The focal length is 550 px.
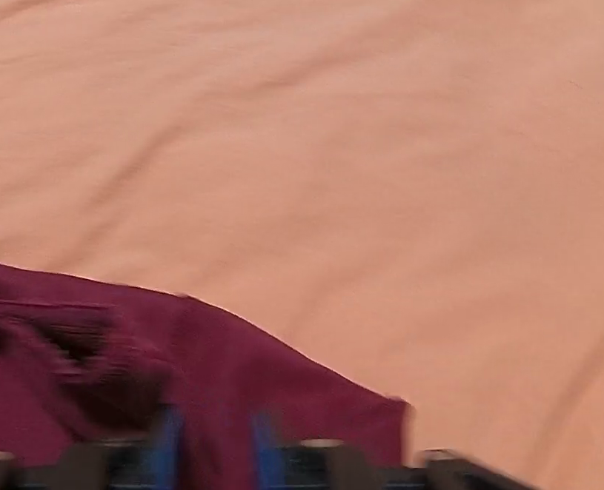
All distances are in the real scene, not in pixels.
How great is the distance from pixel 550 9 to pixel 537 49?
6.3cm

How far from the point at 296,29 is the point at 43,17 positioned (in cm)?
18.6

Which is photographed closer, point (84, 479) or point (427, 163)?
point (84, 479)

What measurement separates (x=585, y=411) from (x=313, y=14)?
1.022 feet

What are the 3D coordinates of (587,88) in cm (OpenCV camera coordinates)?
(20.2, -11.1, 33.7)

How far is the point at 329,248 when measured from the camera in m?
0.274

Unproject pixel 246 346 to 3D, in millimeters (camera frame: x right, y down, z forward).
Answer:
(-21, 38, 207)

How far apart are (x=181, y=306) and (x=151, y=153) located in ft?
0.359

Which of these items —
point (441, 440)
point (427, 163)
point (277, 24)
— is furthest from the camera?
point (277, 24)

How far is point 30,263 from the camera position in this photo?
0.248 m

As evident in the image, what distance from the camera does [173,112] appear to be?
0.312 m

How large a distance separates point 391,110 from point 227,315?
0.175 metres

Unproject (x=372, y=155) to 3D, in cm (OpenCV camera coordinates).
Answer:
(4.0, -5.0, 30.7)

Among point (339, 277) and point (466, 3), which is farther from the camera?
point (466, 3)

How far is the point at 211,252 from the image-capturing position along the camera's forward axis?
0.873 feet

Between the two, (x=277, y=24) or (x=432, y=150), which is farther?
(x=277, y=24)

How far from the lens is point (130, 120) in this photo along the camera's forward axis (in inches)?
11.98

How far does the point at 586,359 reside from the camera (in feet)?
0.785

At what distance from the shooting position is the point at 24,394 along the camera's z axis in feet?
0.681

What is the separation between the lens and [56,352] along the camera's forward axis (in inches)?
8.12

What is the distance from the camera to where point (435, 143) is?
31.4cm

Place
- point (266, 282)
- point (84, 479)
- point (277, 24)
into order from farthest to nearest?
1. point (277, 24)
2. point (266, 282)
3. point (84, 479)

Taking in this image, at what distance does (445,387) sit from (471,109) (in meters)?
0.181
